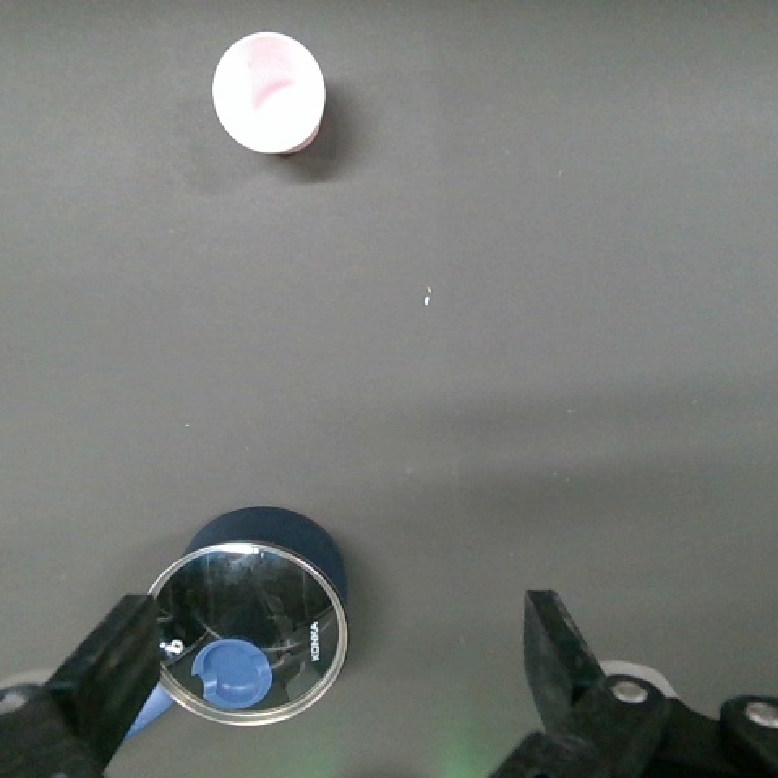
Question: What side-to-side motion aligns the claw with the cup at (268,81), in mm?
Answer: left: 71 millimeters

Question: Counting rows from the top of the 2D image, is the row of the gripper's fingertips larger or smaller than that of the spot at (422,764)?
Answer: smaller

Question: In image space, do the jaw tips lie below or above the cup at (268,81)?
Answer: below

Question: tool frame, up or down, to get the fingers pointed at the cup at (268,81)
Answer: up

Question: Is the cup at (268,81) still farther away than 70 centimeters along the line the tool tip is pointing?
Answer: no

